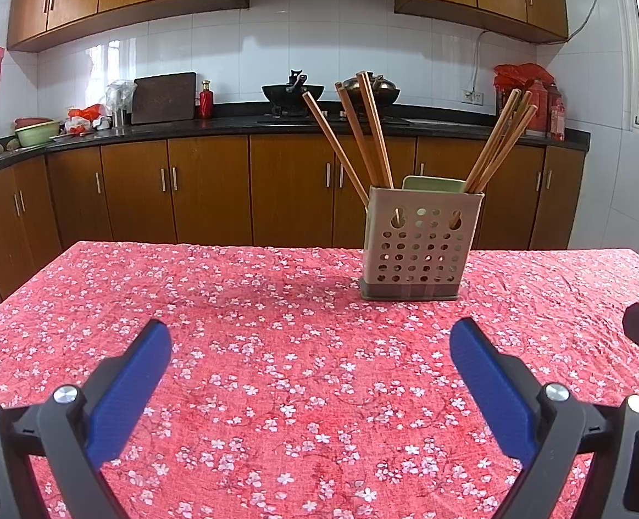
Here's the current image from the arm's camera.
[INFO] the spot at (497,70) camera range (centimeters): 172
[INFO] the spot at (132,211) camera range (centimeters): 145
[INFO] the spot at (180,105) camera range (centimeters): 169
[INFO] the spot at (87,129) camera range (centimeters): 159
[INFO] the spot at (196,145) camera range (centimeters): 134
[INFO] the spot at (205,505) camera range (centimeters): 17
